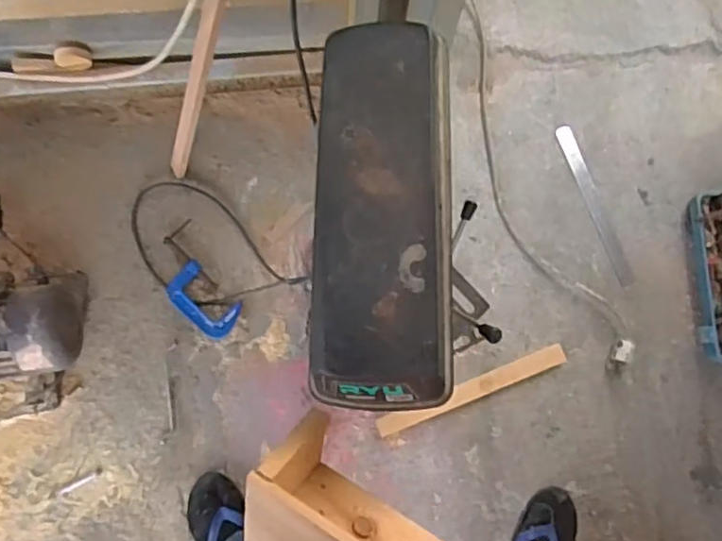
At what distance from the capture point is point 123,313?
1.186 meters

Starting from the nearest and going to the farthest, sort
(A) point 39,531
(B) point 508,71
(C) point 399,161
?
(C) point 399,161, (A) point 39,531, (B) point 508,71

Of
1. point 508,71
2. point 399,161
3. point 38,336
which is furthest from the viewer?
point 508,71

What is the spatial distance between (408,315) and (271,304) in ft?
2.053

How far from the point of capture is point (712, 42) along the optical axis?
1.274 m

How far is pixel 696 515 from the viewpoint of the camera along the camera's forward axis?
1177 millimetres

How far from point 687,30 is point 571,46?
0.795 ft

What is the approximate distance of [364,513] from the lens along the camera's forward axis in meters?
0.714

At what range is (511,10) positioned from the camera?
1.260m

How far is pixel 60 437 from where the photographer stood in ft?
3.782

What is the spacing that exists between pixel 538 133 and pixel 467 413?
550 millimetres

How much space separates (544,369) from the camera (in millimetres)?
1180

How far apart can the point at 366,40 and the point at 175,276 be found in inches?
26.56

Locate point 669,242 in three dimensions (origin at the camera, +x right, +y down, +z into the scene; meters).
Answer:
(0.588, -0.054, 1.215)

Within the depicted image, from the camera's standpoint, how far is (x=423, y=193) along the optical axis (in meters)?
0.604

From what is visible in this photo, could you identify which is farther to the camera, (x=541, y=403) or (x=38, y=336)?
(x=541, y=403)

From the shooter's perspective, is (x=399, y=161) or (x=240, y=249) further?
(x=240, y=249)

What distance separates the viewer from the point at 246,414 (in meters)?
1.162

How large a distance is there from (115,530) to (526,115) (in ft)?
3.502

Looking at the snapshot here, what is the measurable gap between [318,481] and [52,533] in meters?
0.664

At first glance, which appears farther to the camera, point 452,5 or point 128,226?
point 128,226

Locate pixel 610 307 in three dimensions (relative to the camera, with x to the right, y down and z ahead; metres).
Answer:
(0.467, 0.069, 1.198)

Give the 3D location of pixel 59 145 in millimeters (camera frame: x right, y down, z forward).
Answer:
(-549, -227, 1197)
